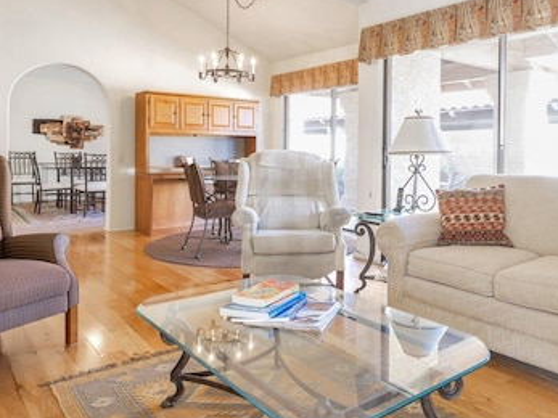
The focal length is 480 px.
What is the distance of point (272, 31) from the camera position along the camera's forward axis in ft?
21.9

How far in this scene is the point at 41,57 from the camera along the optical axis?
19.3ft

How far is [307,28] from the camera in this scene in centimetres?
617

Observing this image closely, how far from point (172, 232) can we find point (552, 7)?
508 centimetres

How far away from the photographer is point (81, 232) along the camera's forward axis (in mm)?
6575

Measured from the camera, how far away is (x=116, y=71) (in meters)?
6.49

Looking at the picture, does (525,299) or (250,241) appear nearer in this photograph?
(525,299)

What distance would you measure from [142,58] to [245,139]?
6.64 feet

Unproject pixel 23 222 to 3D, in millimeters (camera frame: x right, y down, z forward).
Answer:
(-3687, 152, 7503)

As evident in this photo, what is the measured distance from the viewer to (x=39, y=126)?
364 inches

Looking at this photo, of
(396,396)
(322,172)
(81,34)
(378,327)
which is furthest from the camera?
(81,34)

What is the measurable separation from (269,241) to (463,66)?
2.40 metres

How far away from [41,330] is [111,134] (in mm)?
3884

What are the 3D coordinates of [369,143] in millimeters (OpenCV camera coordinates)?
(906, -655, 4625)

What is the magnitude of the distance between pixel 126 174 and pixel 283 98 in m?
2.67

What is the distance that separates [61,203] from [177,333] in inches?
320

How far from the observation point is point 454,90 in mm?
4267

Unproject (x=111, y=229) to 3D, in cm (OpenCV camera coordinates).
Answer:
(-216, 23, 662)

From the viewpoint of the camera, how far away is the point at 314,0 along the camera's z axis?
5.46 meters

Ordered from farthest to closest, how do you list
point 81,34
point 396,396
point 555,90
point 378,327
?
point 81,34, point 555,90, point 378,327, point 396,396

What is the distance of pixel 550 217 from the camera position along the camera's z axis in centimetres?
265

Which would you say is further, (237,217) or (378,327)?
(237,217)

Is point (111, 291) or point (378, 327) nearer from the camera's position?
point (378, 327)
